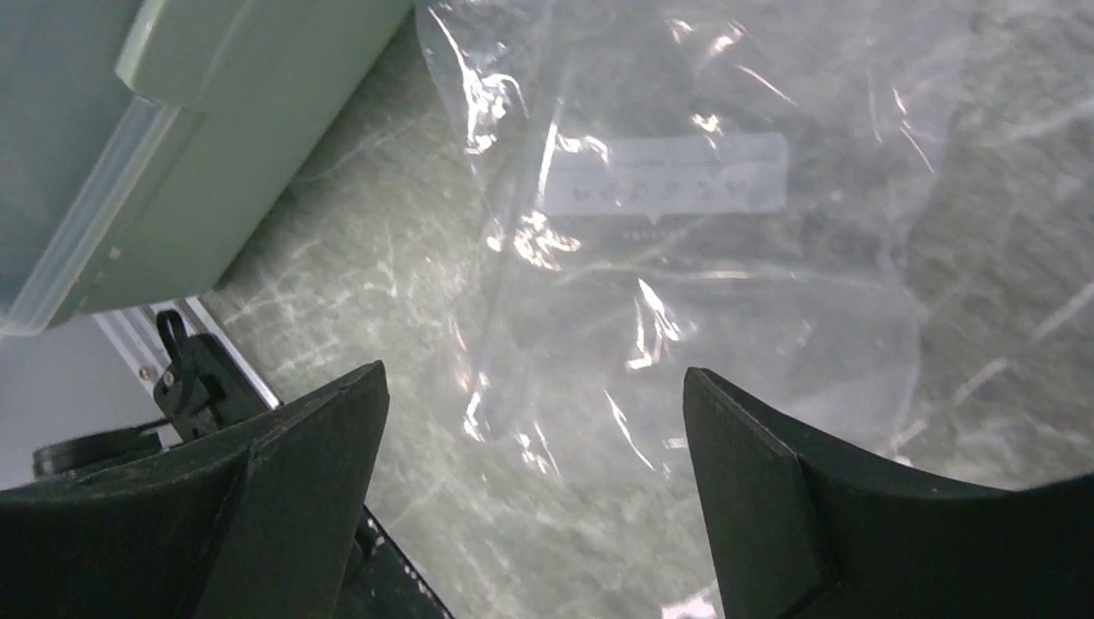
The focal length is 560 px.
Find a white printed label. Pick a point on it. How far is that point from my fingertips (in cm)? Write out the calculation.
Where the fingertips would meet: at (535, 377), depth: about 14.9 cm
White printed label: at (716, 174), depth: about 27.7 cm
Forward = object depth - fingertip depth = 27.7 - 14.9 = 12.8 cm
Right of the fingertips: about 8.5 cm
Down from the fingertips: about -8.4 cm
Total distance = sqrt(forward^2 + right^2 + down^2) = sqrt(12.8^2 + 8.5^2 + (-8.4)^2) = 17.5 cm
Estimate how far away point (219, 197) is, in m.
0.316
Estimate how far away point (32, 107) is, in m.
0.223
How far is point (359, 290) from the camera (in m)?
0.352
